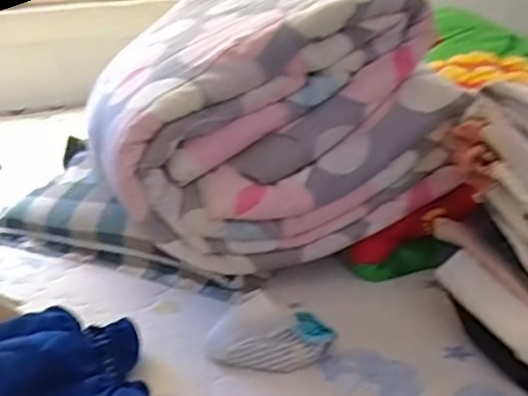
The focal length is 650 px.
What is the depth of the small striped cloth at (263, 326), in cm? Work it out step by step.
Endpoints: (206, 337), (336, 337)
True span ≈ 16.2 cm
Apparent span = 336 - 206 = 130 px
Depth = focal length * true span / apparent span = 650 * 16.2 / 130 = 81.0 cm
